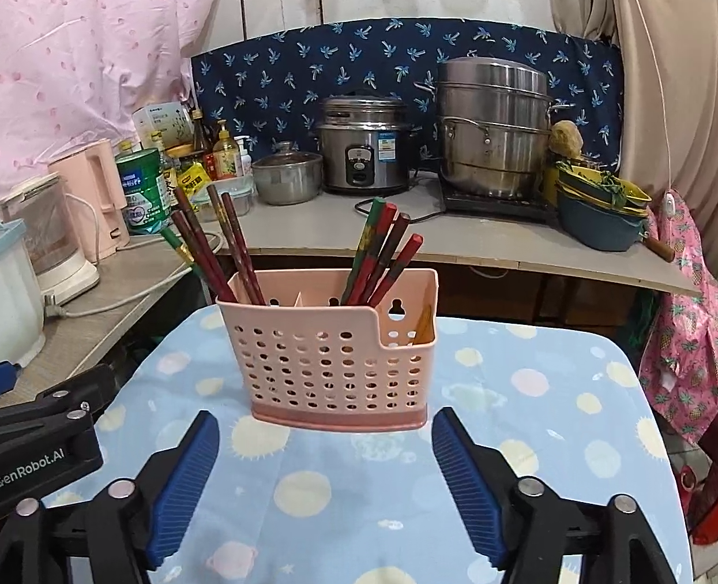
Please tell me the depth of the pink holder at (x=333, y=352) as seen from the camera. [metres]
About 0.290 m.
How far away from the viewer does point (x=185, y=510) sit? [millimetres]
About 71 mm.
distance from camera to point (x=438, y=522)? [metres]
About 0.244 m.
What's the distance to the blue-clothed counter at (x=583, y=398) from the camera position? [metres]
About 0.348 m.
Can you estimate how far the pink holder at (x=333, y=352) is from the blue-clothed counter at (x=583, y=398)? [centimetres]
About 30.3 cm.
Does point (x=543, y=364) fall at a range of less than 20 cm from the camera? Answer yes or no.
No.
